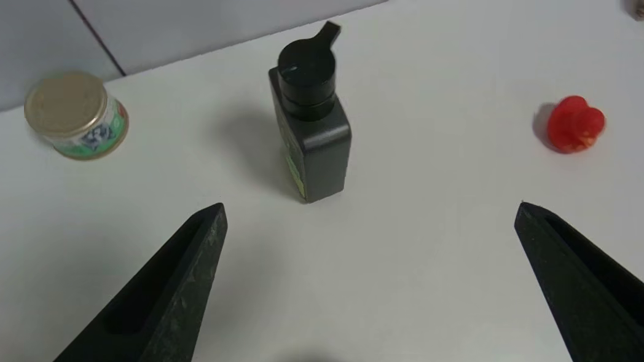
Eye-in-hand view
(1) What would you say the width of the small green-labelled can is? Write numbers in words.
Solution: Six centimetres.
(2) Depth reading at the small green-labelled can? Write numbers in words.
Solution: Thirty-two centimetres.
